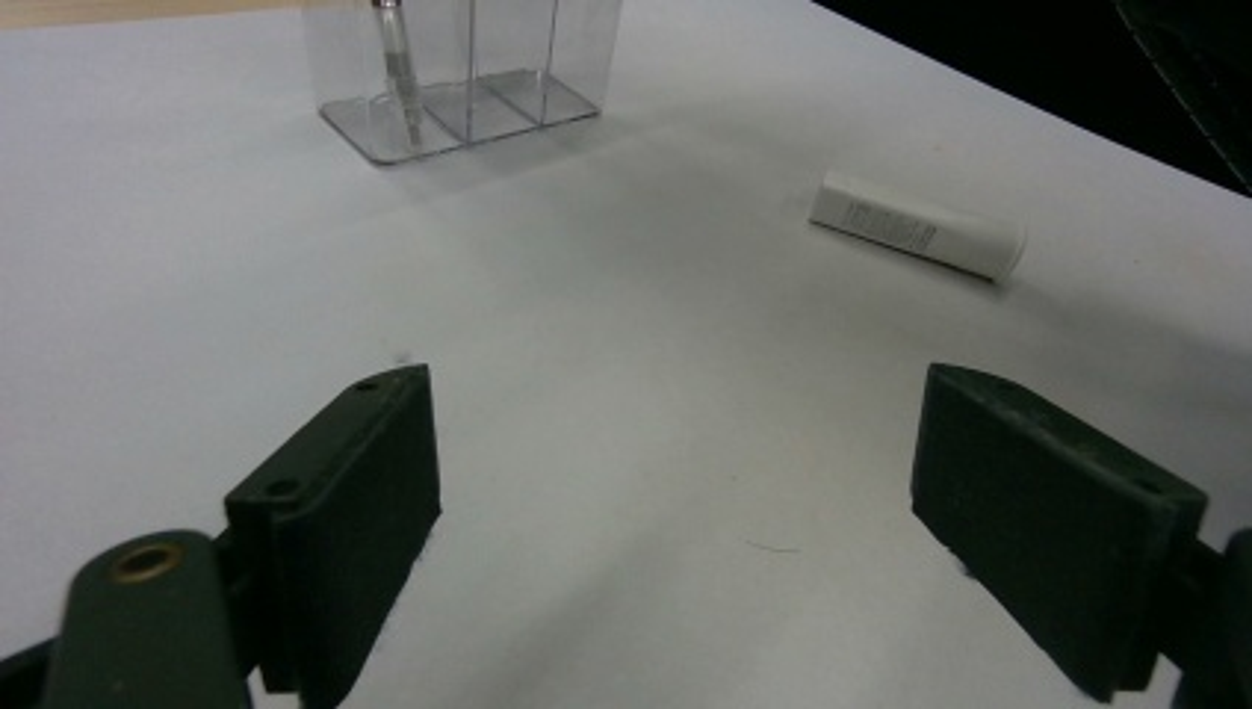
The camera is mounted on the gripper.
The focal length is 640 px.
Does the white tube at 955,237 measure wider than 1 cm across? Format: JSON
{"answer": true}
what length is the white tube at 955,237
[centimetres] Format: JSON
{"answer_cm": 8.8}
